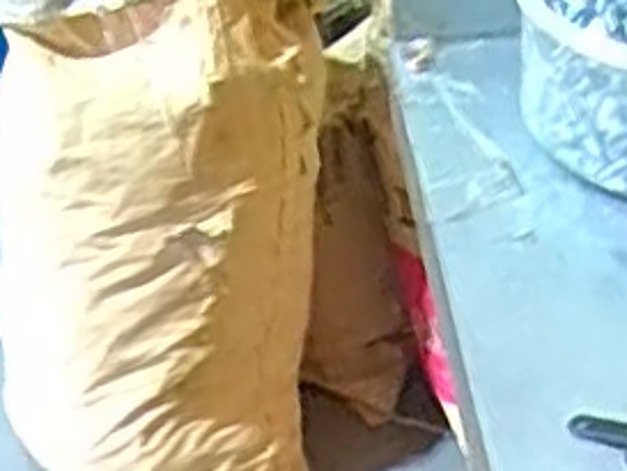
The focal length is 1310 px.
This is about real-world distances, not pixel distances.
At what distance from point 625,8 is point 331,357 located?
3.658ft

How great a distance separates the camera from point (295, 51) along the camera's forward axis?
1282mm

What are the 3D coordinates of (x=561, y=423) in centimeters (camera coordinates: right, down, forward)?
(7.7, 5.8, 42.0)

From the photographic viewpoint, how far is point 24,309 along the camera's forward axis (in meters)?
1.333

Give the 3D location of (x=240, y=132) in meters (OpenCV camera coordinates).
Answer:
(-0.070, -0.098, 1.230)

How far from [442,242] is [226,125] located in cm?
73.6

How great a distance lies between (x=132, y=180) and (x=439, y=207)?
0.737 metres

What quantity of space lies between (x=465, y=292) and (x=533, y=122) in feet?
0.315

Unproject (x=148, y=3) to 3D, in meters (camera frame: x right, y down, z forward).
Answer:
(-0.157, -0.220, 1.222)

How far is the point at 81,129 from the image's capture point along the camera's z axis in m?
1.190

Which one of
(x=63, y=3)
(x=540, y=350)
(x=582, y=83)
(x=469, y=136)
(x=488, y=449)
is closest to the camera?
(x=488, y=449)

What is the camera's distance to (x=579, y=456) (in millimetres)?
407

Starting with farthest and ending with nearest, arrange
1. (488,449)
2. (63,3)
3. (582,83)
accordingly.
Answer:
1. (63,3)
2. (582,83)
3. (488,449)

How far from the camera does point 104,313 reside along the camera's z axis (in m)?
1.272

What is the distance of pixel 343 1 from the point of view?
162.2 cm

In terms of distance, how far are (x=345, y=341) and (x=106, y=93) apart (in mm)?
554

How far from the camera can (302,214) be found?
1.342 metres

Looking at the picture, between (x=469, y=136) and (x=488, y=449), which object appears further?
(x=469, y=136)

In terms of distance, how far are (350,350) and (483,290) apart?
1.161 m

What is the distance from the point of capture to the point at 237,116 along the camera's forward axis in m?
1.225

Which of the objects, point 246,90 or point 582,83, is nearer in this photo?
point 582,83

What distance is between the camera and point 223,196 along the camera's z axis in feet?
4.088

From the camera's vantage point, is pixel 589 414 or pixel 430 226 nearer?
pixel 589 414
